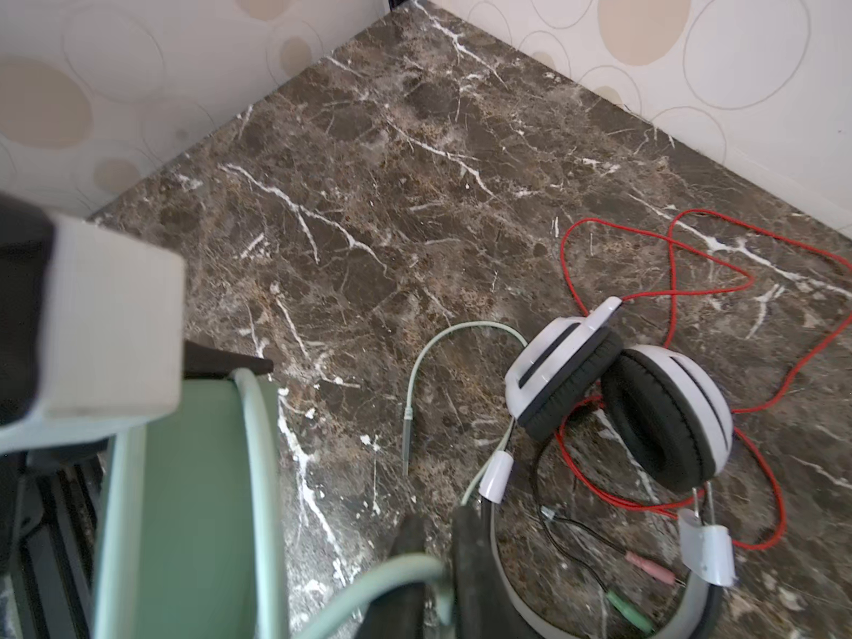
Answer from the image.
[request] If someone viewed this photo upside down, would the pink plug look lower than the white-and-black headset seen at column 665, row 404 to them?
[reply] no
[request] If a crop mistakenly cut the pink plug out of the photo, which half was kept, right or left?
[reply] left
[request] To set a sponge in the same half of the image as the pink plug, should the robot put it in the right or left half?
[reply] right
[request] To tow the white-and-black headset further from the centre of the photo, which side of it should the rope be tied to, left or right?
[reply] right
